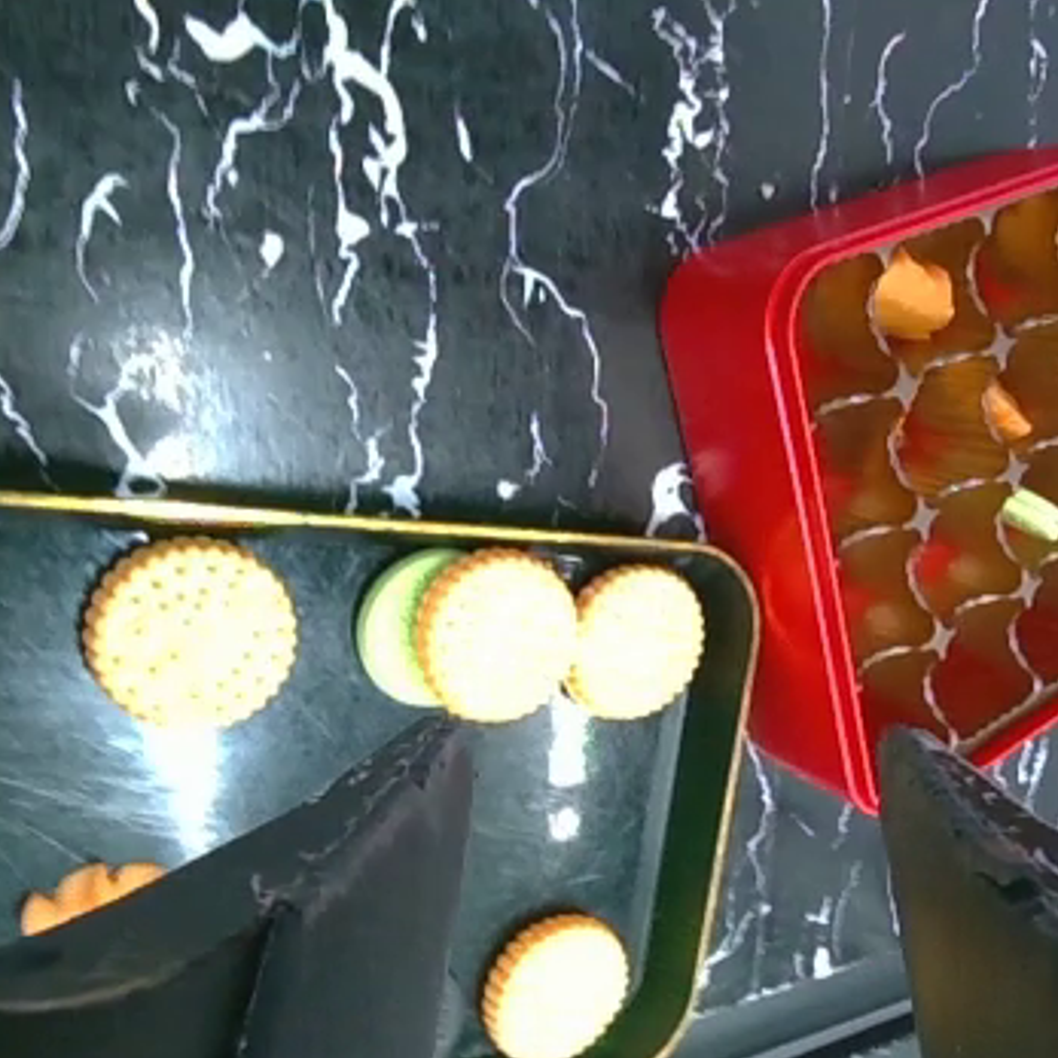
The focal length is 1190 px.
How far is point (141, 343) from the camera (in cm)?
27.9
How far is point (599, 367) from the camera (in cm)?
35.0
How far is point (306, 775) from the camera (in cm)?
32.2
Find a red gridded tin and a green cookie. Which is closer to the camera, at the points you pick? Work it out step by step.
Red gridded tin: pixel (852, 471), depth ≈ 36.7 cm
Green cookie: pixel (382, 632), depth ≈ 31.5 cm
Compare the depths: 31.5 < 36.7
Answer: green cookie
